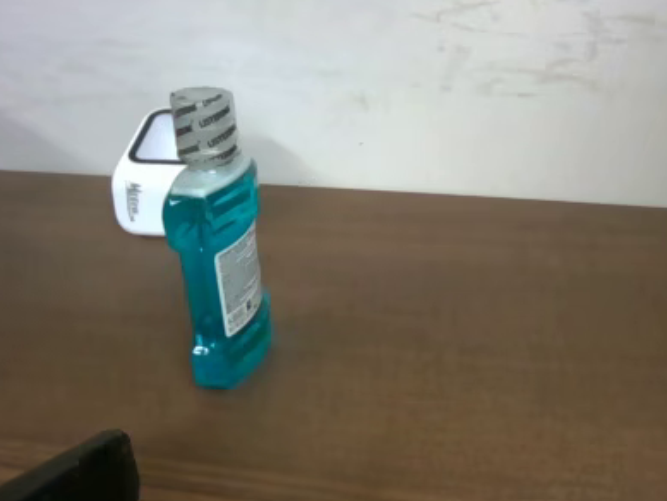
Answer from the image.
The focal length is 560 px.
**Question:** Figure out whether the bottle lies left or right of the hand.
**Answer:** Pretty sure it's left.

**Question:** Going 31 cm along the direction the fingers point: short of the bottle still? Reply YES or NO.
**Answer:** NO

